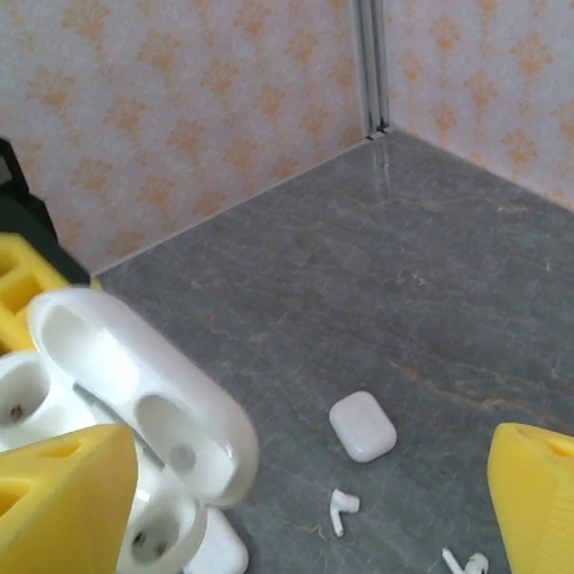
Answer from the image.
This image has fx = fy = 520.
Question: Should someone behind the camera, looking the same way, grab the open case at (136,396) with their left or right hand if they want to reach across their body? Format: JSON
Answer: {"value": "right"}

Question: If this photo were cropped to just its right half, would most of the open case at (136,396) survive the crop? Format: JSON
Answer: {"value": "no"}

